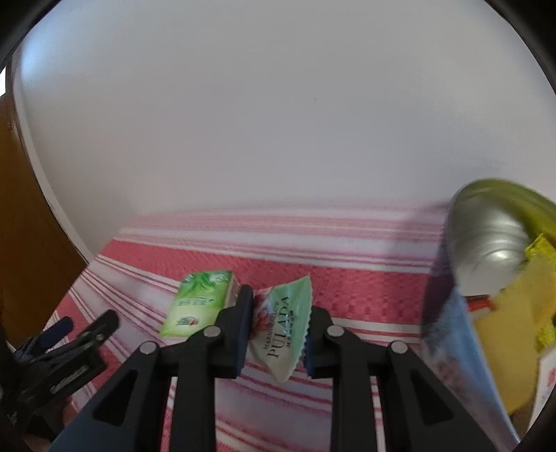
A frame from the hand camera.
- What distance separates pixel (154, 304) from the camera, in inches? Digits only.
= 10.8
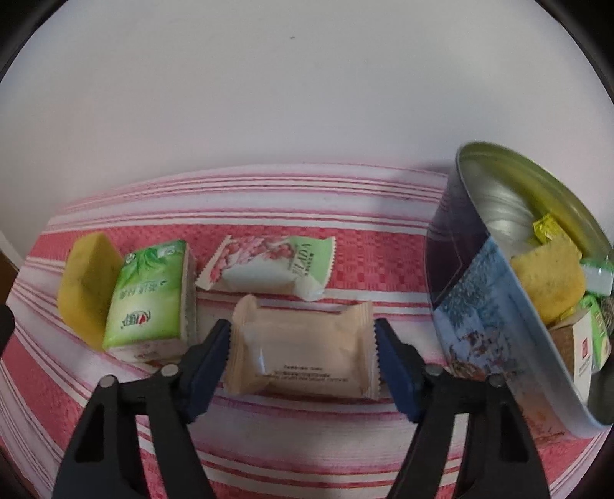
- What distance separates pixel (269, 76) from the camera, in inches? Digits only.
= 6.8
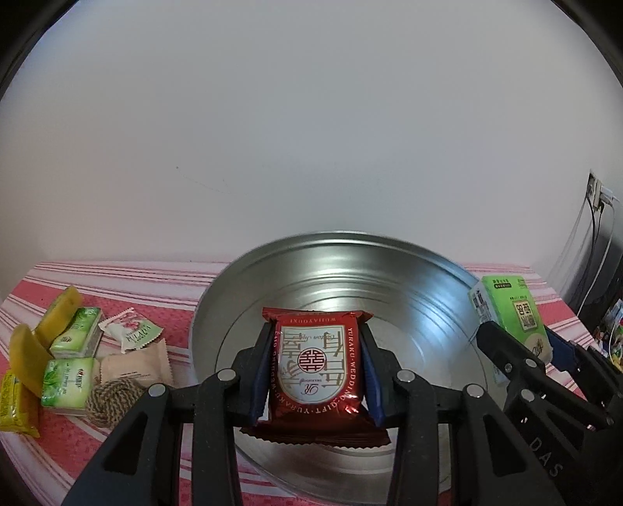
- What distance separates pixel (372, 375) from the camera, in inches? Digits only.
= 3.1
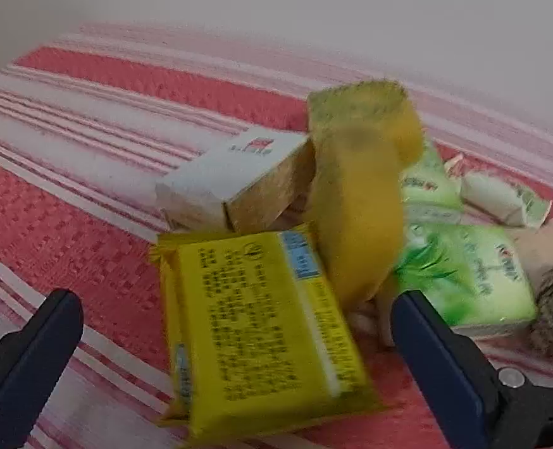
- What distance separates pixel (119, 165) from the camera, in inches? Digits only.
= 8.9
